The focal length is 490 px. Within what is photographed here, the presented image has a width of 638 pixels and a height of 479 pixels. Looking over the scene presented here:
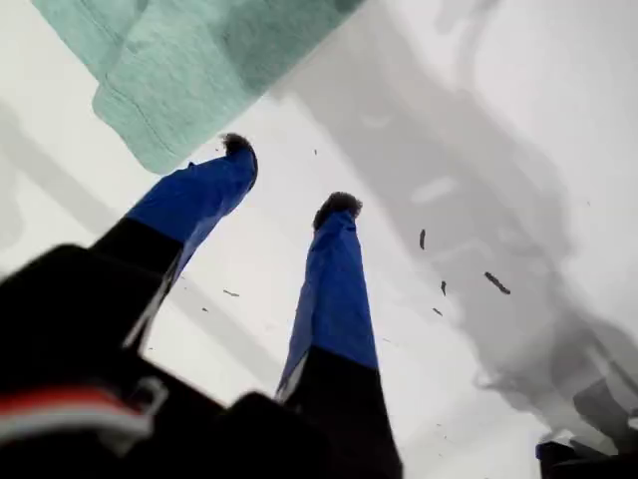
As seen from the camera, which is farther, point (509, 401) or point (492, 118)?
point (509, 401)

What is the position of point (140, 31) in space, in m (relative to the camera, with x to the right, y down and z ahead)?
(-0.072, -0.086, 0.203)

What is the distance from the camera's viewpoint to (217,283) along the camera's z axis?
0.966 ft

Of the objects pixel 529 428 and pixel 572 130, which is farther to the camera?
pixel 529 428

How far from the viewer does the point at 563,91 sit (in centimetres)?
16.7

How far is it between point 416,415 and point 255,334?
112 mm

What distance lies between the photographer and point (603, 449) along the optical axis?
0.267 m

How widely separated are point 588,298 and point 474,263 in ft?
0.162

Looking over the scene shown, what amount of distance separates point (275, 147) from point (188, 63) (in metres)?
0.050

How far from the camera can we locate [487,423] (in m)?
0.287

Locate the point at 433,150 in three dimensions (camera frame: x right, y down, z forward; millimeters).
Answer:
(47, -36, 196)

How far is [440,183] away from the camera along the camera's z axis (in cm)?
20.4

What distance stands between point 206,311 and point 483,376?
6.71 inches

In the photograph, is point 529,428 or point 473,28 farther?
point 529,428

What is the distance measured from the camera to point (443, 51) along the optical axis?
0.172m

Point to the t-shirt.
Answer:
[180,70]

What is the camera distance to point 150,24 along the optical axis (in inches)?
7.88

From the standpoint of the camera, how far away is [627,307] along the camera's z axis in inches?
8.26
